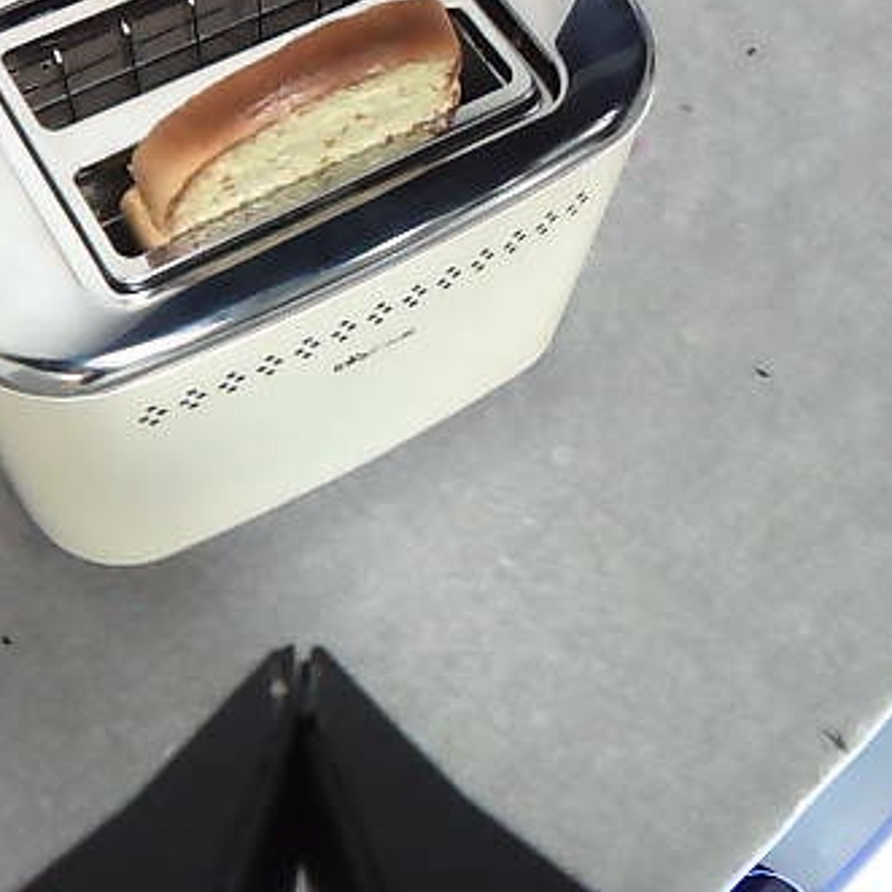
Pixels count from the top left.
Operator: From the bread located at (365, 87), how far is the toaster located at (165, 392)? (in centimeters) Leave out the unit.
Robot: 10.6
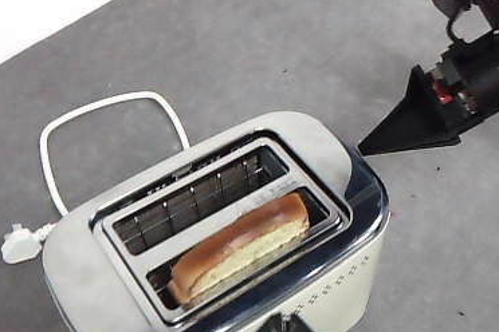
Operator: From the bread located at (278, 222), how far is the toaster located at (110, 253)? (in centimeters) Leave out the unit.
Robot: 12.4
